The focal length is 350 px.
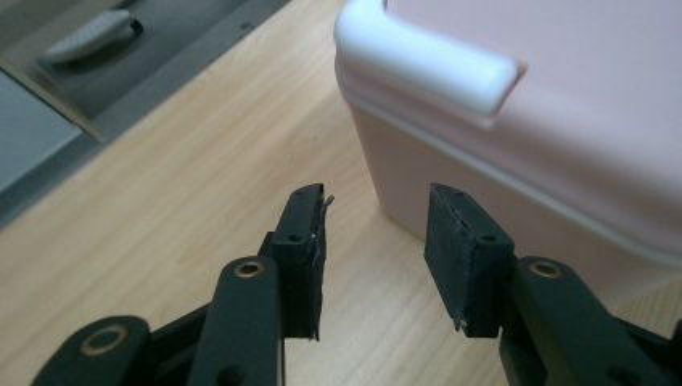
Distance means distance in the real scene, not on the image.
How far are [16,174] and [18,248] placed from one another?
1.17 meters

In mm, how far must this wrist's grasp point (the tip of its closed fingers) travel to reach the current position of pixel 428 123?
60

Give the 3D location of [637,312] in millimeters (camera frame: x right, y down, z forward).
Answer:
(172, 69, 201)

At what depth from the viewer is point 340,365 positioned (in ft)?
0.72

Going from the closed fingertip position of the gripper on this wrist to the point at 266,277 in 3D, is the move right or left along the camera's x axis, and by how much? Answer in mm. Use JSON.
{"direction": "left", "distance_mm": 24}

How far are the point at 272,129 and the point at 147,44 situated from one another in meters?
1.58

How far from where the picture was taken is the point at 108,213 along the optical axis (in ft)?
1.06

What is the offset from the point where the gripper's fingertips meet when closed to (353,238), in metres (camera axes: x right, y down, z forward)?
(-0.001, 0.026, 0.146)

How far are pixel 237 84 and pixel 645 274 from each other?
0.37 metres

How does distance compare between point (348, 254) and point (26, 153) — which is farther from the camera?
point (26, 153)

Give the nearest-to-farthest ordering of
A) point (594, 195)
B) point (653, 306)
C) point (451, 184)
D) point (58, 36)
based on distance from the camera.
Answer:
point (594, 195), point (451, 184), point (653, 306), point (58, 36)

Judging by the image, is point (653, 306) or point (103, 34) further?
point (103, 34)

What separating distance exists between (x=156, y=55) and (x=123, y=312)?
5.037 ft

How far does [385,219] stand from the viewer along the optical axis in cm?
26.2

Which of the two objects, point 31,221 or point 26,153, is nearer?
point 31,221

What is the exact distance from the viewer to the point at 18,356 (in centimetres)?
27.1

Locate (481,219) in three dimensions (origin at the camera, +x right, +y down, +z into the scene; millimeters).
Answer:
(33, 6, 82)

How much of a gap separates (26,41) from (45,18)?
0.09 m

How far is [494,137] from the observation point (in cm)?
13.3

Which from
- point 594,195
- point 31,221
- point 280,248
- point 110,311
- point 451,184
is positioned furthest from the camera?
point 31,221

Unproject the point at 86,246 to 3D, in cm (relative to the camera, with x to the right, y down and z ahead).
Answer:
(-22.9, 4.8, 31.0)

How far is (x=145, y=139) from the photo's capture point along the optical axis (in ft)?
1.20

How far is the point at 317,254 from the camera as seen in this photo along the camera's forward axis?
82 mm

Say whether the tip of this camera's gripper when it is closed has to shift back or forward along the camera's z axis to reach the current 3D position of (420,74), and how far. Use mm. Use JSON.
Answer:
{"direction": "forward", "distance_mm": 24}

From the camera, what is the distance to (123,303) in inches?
10.78

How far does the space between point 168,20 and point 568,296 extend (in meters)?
1.96

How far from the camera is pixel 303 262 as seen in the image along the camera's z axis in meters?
0.07
